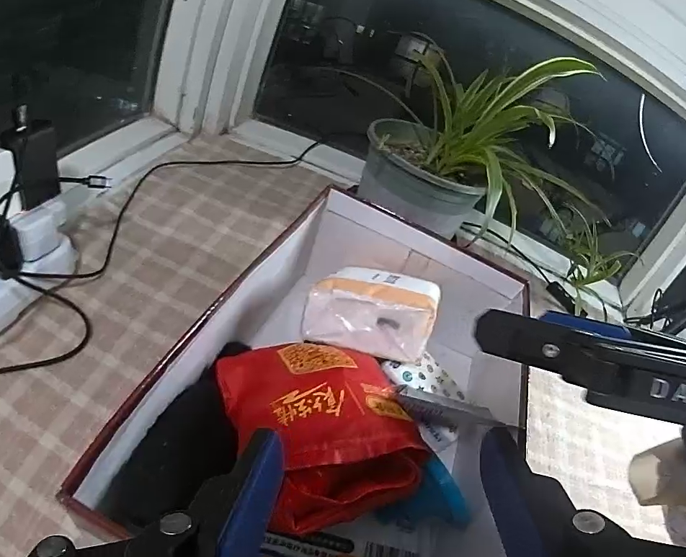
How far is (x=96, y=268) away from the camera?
1.147 feet

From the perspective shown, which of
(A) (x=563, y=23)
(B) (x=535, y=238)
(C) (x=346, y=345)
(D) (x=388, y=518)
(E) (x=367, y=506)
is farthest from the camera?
(B) (x=535, y=238)

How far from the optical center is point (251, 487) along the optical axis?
0.091 m

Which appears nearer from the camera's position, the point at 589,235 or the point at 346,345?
the point at 346,345

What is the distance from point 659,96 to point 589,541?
596 mm

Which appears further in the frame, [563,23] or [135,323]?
[563,23]

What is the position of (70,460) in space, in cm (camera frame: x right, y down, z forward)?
(-17.3, 10.7, 22.2)

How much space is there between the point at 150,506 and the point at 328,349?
0.135 m

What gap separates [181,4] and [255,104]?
0.658ft

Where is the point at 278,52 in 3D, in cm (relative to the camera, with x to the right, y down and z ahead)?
(-9.6, -32.1, 57.1)

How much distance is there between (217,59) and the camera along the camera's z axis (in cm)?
52.8

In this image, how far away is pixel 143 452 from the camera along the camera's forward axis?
0.194m

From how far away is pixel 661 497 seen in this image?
0.137m

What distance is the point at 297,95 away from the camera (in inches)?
23.69

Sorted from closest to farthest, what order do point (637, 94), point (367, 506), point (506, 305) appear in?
point (367, 506) → point (506, 305) → point (637, 94)

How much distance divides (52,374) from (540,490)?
1.011ft

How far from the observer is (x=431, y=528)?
244mm

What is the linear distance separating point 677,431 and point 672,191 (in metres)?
0.344

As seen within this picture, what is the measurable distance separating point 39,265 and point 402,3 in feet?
1.635

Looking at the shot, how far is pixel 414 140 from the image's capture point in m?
0.528

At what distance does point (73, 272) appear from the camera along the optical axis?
0.328 metres

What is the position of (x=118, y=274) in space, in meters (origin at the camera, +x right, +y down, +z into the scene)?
(-0.195, -0.007, 0.352)

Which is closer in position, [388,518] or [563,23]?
[388,518]
